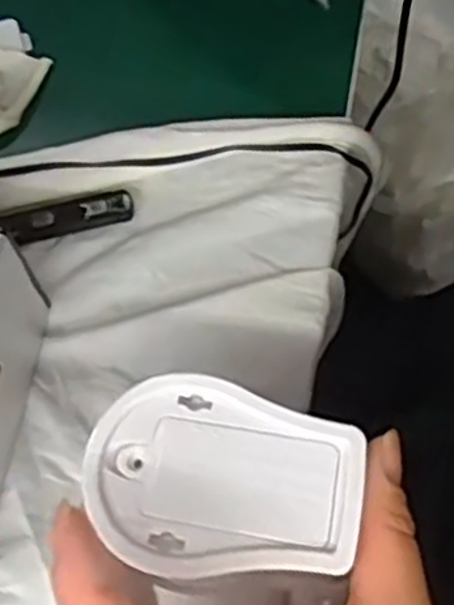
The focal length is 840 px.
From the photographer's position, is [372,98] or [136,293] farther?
[372,98]

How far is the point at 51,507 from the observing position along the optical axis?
34.6 centimetres

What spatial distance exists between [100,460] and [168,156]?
0.513 ft

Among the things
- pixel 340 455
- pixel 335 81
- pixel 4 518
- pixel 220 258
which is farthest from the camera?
pixel 335 81

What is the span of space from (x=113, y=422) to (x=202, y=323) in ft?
0.279

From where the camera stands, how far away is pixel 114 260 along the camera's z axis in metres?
0.378

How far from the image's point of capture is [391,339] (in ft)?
2.137

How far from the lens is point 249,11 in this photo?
0.450 metres

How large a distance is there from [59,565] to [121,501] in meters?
0.041

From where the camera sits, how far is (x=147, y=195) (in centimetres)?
39.4

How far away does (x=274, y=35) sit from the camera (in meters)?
0.443

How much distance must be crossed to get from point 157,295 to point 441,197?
0.638m

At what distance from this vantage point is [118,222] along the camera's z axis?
38.8cm

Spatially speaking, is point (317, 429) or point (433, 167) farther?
point (433, 167)

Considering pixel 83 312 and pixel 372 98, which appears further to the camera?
pixel 372 98

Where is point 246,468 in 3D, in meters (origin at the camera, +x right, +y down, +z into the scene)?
(0.006, 0.053, 0.283)

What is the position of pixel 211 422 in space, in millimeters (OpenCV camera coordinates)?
(-5, 39, 290)

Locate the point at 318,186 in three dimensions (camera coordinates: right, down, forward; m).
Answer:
(0.043, -0.055, 0.393)

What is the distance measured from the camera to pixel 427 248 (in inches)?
39.45

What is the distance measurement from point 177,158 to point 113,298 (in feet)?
0.235

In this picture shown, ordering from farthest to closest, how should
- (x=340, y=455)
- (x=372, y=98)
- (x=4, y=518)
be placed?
(x=372, y=98), (x=4, y=518), (x=340, y=455)

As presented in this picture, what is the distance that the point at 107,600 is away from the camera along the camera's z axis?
9.29 inches

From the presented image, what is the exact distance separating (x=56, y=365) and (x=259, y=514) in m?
0.128
